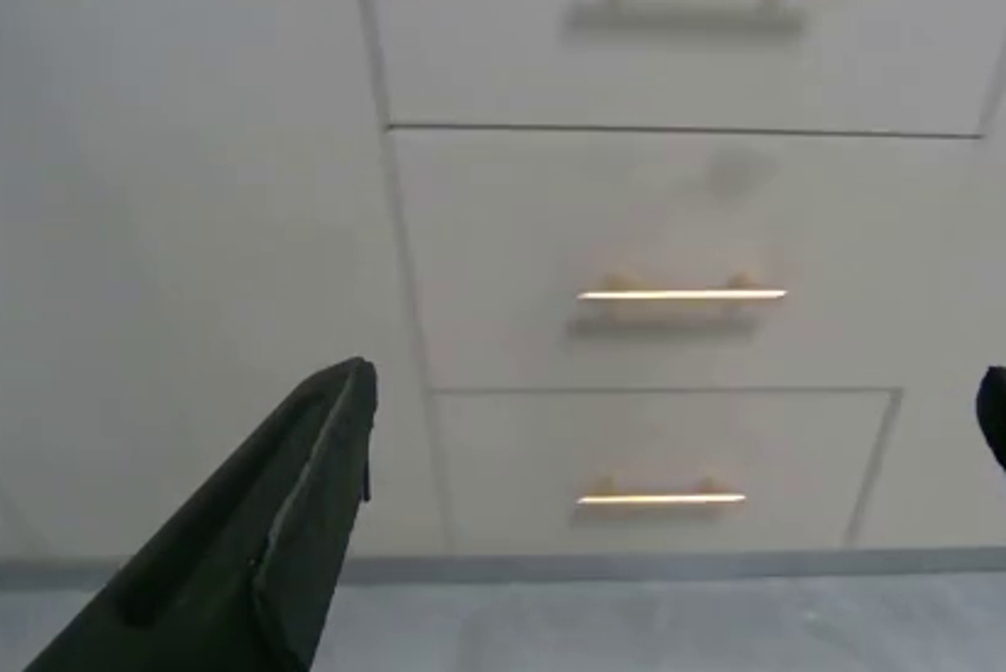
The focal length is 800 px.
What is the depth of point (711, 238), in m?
0.570
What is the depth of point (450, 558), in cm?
77.1
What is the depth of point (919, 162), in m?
0.546
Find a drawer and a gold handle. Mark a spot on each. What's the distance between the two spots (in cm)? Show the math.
Drawer: pixel (858, 50), depth ≈ 49.7 cm
Gold handle: pixel (618, 289), depth ≈ 59.2 cm
Difference across the image ≈ 20.2 cm
Depth difference = 59.2 − 49.7 = 9.5 cm
Straight-line distance = √(difference across the image² + depth difference²) = √(20.2² + 9.5²) = 22.3 cm
